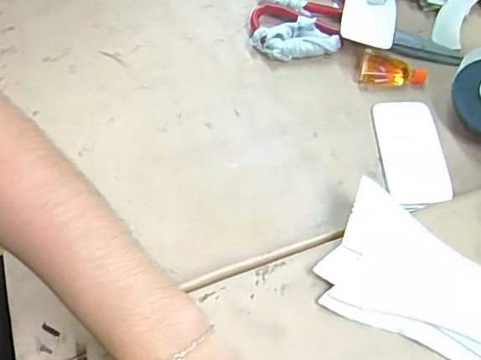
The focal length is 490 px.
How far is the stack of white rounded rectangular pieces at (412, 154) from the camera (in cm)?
43.3
